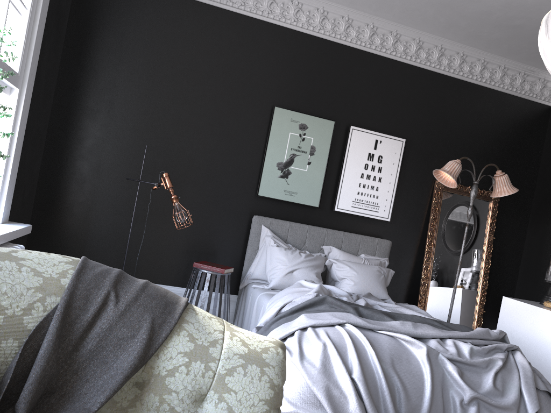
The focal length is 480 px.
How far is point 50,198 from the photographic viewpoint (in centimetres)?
505

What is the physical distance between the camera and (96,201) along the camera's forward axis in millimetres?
5166

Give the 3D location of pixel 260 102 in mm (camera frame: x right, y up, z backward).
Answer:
(-172, 1317, -5554)

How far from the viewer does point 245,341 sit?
157 centimetres

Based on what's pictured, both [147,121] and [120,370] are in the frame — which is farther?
[147,121]

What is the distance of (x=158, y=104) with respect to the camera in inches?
207

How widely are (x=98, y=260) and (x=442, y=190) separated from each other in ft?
14.0

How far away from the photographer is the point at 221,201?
5.51 metres

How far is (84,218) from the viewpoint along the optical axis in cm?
514

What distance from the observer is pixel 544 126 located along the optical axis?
6.56 metres

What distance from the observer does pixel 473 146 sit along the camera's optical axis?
20.7 feet

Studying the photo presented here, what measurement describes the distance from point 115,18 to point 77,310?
15.2 ft

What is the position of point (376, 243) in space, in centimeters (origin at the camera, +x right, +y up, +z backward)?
(124, -33, -585)

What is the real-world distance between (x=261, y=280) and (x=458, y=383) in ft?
8.31

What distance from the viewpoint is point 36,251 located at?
1.40m

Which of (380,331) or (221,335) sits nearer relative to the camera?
(221,335)

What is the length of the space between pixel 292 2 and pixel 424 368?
426cm

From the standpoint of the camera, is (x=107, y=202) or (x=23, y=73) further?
(x=107, y=202)

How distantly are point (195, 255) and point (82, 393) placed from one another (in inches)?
167

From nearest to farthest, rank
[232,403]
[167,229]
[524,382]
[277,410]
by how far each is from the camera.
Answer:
1. [232,403]
2. [277,410]
3. [524,382]
4. [167,229]

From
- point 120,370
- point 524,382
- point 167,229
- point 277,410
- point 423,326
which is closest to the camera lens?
point 120,370

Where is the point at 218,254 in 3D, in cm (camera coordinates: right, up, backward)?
(-66, -44, -553)

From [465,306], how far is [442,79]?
296 cm
